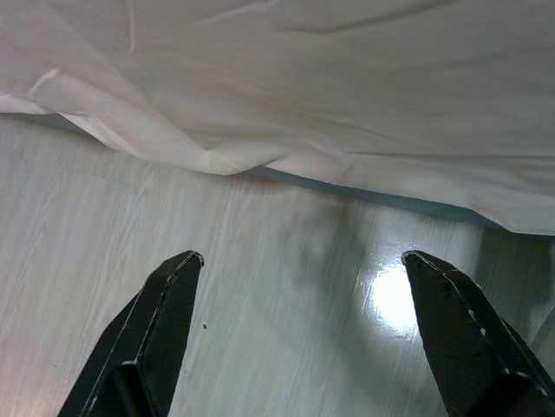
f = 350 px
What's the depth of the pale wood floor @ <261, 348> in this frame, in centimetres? 47.0 centimetres
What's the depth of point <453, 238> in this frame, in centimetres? 43.8 centimetres
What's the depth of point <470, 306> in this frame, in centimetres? 7.8 centimetres
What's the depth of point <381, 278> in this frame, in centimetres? 45.0 centimetres
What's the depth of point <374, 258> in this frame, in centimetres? 45.7 centimetres
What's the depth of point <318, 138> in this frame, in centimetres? 22.7 centimetres
